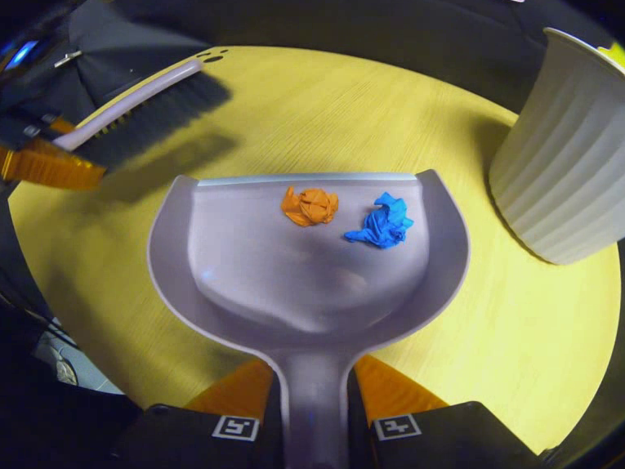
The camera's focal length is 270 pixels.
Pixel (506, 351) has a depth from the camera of 175 mm.
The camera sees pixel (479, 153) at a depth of 303 mm.
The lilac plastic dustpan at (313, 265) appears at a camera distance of 185 mm.
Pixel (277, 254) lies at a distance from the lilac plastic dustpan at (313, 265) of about 28 mm.
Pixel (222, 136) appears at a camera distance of 330 mm.
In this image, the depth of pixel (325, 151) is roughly 306 mm.
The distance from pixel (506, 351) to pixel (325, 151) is 324 mm.
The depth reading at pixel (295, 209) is 194 mm.
